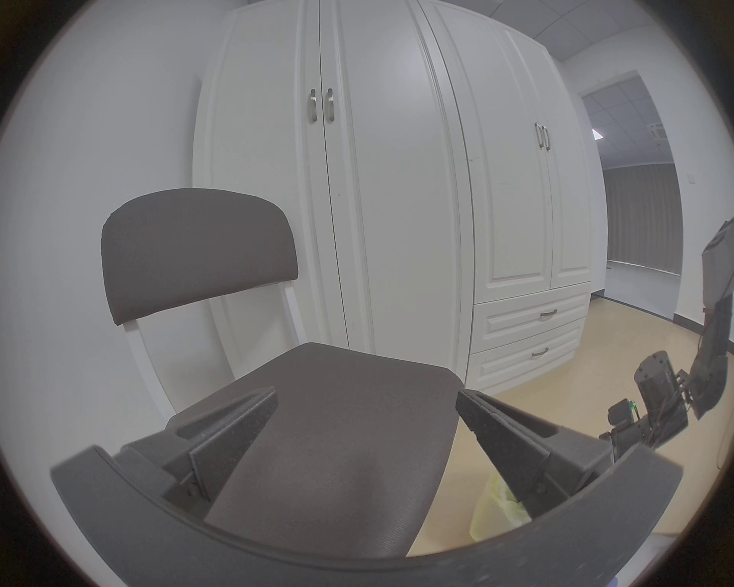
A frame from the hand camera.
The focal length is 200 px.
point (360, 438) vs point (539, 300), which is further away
Point (539, 300)

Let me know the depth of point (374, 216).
48.9 centimeters

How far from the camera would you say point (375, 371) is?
33.2 centimeters

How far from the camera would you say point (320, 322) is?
54.1 centimeters

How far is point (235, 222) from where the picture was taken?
32.9 centimeters

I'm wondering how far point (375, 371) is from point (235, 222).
38.7 centimeters

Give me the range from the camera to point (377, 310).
55.2 centimeters

